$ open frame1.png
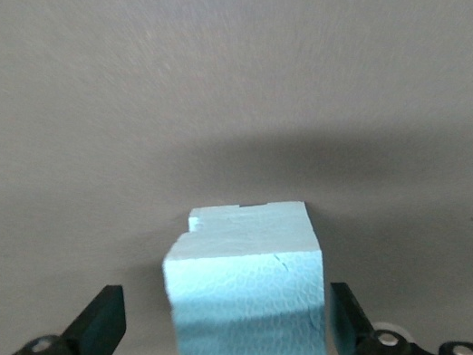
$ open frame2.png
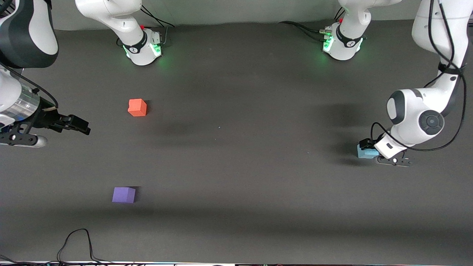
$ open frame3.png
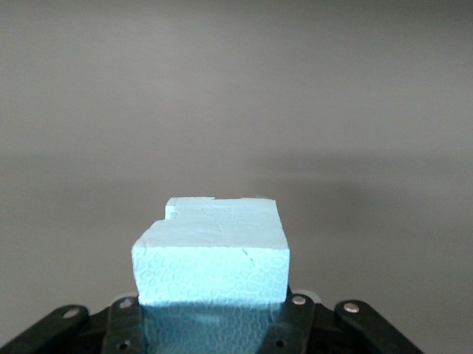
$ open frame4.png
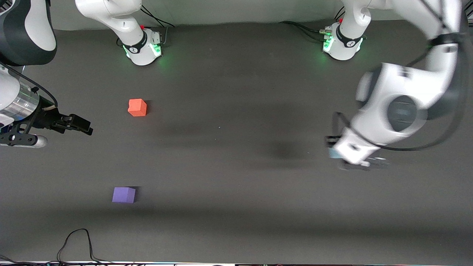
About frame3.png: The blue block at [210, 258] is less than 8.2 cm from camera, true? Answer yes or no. no
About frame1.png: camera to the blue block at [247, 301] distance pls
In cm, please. Looks like 12.4 cm.
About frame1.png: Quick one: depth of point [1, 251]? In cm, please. It's 19.5 cm away.
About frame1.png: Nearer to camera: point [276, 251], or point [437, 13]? Point [276, 251] is in front.
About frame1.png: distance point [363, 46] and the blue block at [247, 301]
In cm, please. Close to 12.6 cm.
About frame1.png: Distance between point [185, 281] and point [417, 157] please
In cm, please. approx 12.7 cm
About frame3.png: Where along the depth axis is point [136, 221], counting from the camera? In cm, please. About 44.2 cm from the camera.
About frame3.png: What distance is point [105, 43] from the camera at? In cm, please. Close to 37.9 cm.
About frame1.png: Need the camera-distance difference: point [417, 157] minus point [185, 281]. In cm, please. The gap is 4.7 cm.
